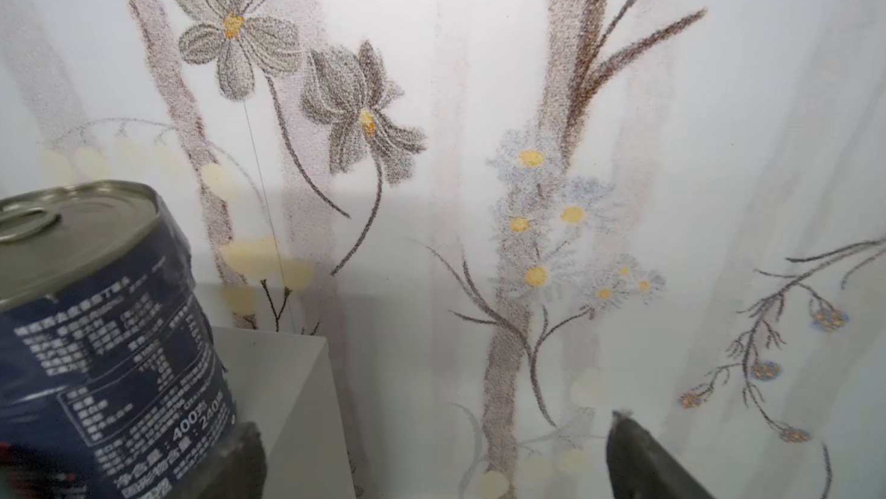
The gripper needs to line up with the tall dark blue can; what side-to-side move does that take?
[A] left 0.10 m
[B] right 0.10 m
A
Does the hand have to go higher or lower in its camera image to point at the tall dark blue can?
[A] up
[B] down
A
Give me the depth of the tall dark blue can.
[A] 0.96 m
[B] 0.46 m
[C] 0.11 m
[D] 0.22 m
C
